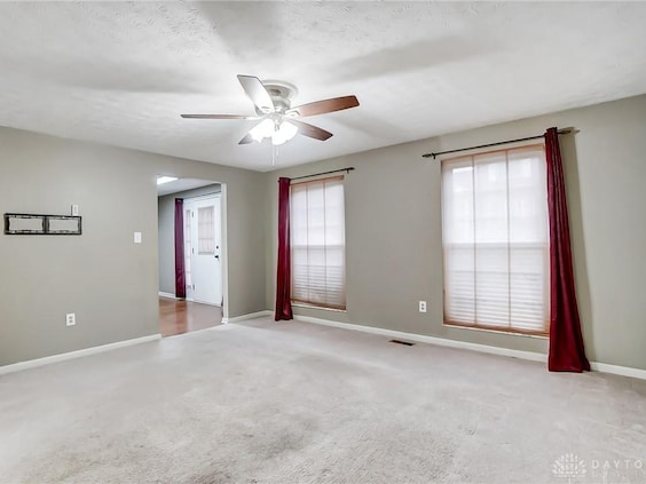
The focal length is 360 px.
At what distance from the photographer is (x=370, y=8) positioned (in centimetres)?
184

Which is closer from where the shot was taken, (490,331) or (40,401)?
(40,401)

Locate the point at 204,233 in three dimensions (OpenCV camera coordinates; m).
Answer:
(-2.42, -0.16, 7.29)

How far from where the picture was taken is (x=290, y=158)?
16.5ft

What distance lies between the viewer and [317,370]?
3326 mm

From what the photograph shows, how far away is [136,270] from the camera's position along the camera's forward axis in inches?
171

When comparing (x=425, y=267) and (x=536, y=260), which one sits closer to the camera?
(x=536, y=260)

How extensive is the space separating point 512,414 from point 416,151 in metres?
2.92

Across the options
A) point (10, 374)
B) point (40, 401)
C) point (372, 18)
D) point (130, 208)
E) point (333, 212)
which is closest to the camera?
point (372, 18)

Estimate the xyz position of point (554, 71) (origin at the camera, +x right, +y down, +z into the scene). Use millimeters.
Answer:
(1638, -1208, 2606)

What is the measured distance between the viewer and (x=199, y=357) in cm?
371

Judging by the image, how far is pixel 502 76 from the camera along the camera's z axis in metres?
2.66

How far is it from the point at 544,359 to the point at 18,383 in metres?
4.74

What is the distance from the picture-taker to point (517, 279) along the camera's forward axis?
12.0ft

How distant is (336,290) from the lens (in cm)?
514

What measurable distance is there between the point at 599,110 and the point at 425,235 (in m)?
1.93

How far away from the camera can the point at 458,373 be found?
3.22 metres

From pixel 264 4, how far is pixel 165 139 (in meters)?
2.58

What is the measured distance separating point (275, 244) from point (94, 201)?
2633 mm

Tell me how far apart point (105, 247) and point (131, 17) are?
298 centimetres

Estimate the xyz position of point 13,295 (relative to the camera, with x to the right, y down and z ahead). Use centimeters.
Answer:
(-301, 52, 342)

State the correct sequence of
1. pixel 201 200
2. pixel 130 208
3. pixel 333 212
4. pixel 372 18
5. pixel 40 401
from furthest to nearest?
1. pixel 201 200
2. pixel 333 212
3. pixel 130 208
4. pixel 40 401
5. pixel 372 18

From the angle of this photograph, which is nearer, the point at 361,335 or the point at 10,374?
the point at 10,374
